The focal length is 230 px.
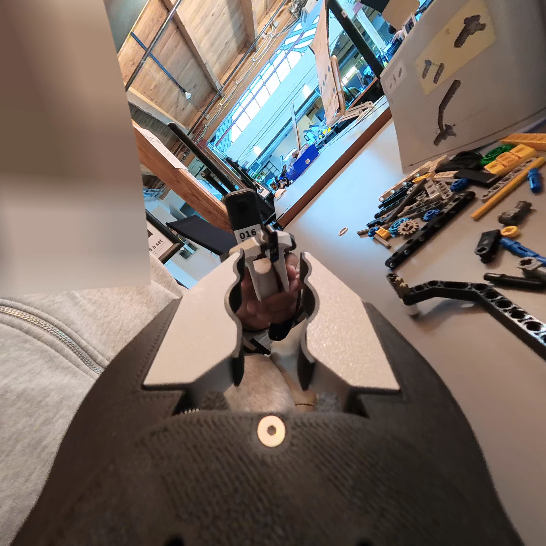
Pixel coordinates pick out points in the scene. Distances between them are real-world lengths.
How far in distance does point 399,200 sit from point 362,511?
296 millimetres

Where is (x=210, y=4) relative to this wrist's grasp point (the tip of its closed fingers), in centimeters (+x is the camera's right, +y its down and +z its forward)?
(-93.4, -402.7, 329.1)

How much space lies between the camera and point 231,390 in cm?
21.2

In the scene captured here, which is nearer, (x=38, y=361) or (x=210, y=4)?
(x=38, y=361)

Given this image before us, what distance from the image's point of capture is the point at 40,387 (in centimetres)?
14.8

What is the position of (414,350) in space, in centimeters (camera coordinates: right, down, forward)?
(4.5, 2.5, 7.2)

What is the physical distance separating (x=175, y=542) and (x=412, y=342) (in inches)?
5.78

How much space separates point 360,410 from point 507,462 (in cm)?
7.1

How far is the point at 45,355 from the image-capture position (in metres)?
0.162

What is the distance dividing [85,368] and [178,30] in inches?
198.64

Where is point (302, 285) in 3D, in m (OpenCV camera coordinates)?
(0.031, 0.013, 0.244)

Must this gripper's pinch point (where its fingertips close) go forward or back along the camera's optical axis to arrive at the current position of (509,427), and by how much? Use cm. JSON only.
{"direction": "back", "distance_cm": 6.5}

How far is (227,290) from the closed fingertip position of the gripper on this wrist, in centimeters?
6.3

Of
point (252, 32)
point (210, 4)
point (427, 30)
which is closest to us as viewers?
point (427, 30)

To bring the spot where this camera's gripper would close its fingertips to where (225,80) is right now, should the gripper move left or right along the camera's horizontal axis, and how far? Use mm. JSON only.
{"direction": "left", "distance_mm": 1014}

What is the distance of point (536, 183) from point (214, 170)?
0.822m

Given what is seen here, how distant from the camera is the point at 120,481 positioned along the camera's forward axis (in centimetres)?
4.3

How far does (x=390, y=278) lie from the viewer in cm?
17.6

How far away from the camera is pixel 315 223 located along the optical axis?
53.4 centimetres

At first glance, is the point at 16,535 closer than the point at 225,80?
Yes

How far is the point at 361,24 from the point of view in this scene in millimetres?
4442

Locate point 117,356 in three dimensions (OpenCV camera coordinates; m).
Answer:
(-0.048, 0.026, 0.072)

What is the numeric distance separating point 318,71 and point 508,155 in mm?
1499

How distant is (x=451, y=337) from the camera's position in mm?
126

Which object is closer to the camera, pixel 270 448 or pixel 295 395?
pixel 270 448

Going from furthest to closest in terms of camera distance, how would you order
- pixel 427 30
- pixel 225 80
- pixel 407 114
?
pixel 225 80 > pixel 407 114 > pixel 427 30

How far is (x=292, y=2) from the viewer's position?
4.589 metres
